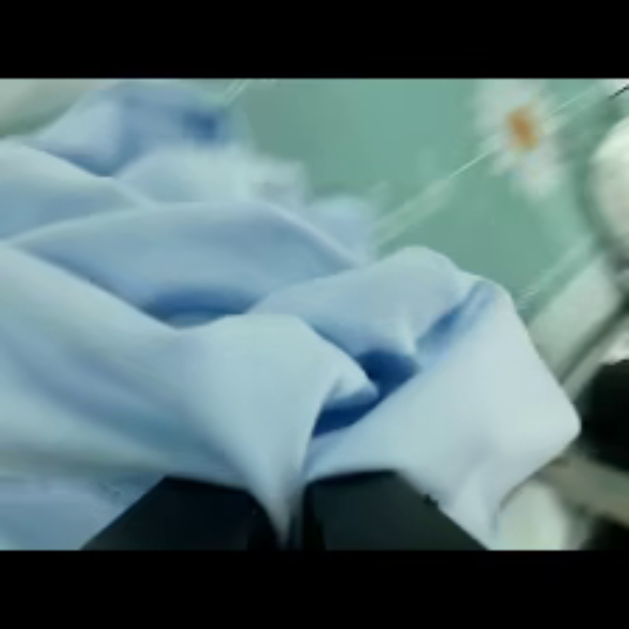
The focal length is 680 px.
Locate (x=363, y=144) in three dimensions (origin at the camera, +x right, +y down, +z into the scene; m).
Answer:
(0.046, -0.118, 0.439)

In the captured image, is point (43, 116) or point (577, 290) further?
point (577, 290)

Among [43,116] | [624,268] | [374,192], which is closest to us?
[43,116]

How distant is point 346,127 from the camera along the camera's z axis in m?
0.432

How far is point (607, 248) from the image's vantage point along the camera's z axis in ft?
2.014

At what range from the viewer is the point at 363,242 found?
0.430m

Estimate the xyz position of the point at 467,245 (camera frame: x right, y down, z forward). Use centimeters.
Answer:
(12.7, -5.8, 49.3)

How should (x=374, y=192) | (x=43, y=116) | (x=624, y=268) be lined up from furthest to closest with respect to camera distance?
(x=624, y=268) → (x=374, y=192) → (x=43, y=116)

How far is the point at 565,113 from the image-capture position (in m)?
0.593

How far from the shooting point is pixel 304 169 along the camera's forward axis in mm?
407

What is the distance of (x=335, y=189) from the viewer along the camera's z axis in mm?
421

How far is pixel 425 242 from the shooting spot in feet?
1.531

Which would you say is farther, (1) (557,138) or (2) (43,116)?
(1) (557,138)

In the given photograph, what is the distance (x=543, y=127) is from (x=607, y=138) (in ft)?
0.333

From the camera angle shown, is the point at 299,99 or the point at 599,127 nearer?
the point at 299,99

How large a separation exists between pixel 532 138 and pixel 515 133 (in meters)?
0.024

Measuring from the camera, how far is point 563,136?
0.586m

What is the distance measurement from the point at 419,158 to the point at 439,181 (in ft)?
0.077

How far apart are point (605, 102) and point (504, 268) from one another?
0.244 meters

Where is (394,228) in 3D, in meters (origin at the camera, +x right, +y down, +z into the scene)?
(0.067, -0.064, 0.449)

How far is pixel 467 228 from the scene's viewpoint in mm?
495

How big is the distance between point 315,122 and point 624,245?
35.6 centimetres

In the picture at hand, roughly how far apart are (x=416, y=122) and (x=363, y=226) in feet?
0.323
